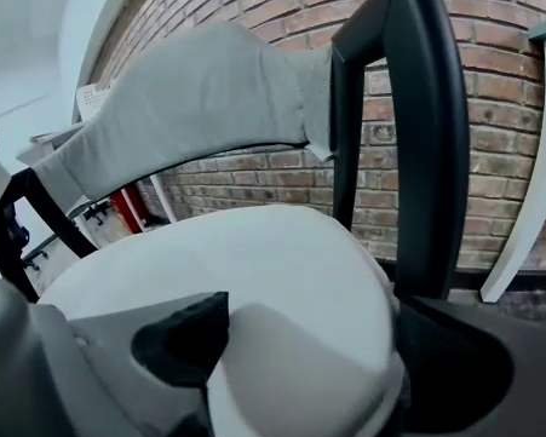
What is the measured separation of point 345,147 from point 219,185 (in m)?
0.69

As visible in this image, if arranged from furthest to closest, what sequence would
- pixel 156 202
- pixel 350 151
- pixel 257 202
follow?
pixel 156 202
pixel 257 202
pixel 350 151

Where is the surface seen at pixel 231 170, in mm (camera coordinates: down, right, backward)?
(-180, -157, -677)

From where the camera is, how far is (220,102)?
0.925 feet

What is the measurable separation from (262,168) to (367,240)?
1.362ft

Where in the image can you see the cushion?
[233,254]

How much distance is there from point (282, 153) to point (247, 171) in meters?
0.17

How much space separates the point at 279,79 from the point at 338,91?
12.4 centimetres

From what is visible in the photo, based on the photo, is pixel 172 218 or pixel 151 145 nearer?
pixel 151 145

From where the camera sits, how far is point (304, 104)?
0.19 metres

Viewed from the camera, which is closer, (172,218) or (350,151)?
(350,151)

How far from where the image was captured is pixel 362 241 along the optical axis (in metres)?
0.54

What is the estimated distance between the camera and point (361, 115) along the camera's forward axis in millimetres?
128

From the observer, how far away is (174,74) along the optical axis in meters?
0.27

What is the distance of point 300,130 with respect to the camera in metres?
0.22

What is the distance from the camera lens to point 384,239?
1.609ft

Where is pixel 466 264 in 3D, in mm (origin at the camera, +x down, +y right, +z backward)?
(156, 584, -367)

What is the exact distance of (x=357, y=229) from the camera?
1.720 ft
